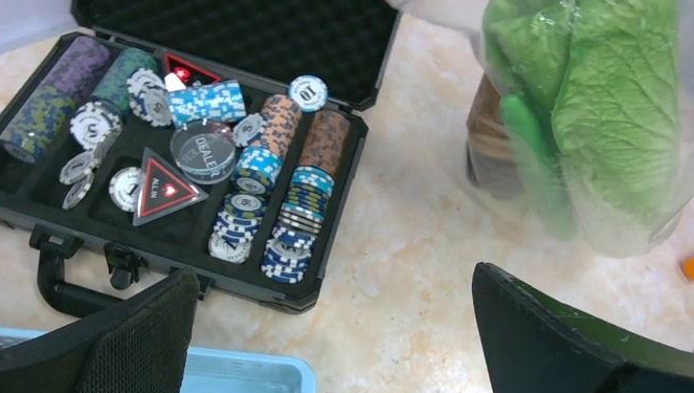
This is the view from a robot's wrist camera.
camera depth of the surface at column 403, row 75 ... 58.6 cm
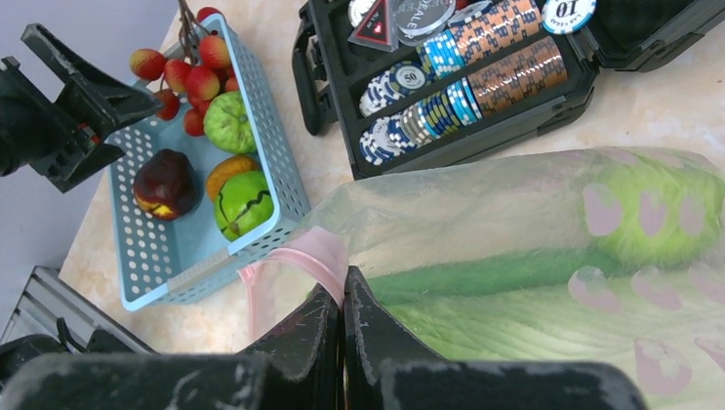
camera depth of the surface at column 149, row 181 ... 48.4 cm
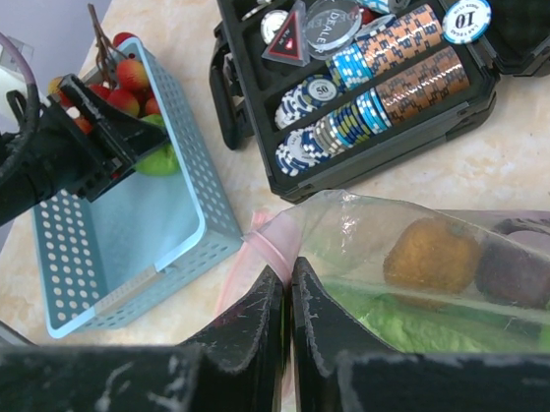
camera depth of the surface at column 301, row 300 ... 10.2 cm
